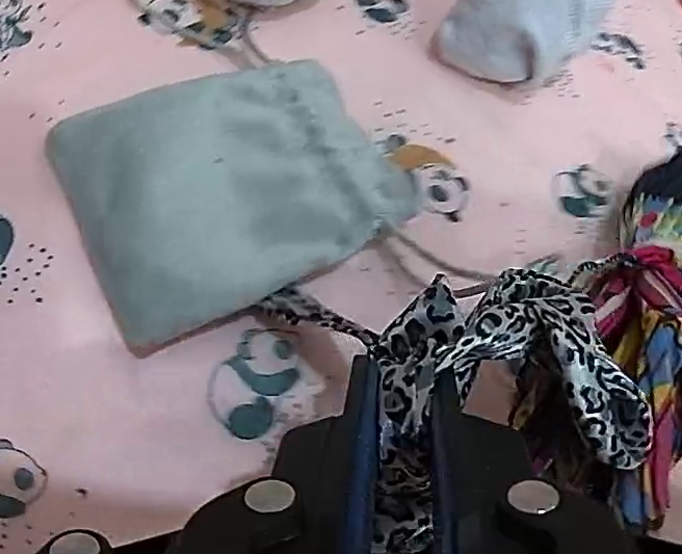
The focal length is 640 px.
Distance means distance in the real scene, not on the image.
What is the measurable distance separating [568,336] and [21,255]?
5.59 inches

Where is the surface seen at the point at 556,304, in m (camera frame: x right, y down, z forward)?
(0.045, 0.006, 0.128)

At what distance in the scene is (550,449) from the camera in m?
0.131

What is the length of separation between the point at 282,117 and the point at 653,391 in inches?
5.19

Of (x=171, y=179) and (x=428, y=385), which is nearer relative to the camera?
(x=428, y=385)

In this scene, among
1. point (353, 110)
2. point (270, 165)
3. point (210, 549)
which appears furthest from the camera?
point (353, 110)

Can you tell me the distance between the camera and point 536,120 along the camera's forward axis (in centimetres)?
24.8

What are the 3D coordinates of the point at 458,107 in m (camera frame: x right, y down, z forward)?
(0.045, -0.065, 0.237)

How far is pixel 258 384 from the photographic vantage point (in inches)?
6.71

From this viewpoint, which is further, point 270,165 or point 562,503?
point 270,165

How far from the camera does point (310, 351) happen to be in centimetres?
17.9

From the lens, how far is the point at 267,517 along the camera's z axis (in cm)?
7.9

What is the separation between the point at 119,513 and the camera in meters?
0.145

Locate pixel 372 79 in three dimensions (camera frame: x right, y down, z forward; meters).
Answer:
(0.011, -0.073, 0.229)

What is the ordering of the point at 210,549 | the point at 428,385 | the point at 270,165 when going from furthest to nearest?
the point at 270,165
the point at 428,385
the point at 210,549

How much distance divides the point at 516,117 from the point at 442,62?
37 millimetres

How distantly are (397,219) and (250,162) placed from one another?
4.7 centimetres

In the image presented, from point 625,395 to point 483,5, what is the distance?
6.36 inches

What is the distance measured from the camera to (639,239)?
185mm

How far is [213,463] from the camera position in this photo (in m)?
0.158

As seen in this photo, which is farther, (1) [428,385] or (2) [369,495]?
(1) [428,385]

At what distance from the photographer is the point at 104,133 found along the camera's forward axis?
0.576 feet
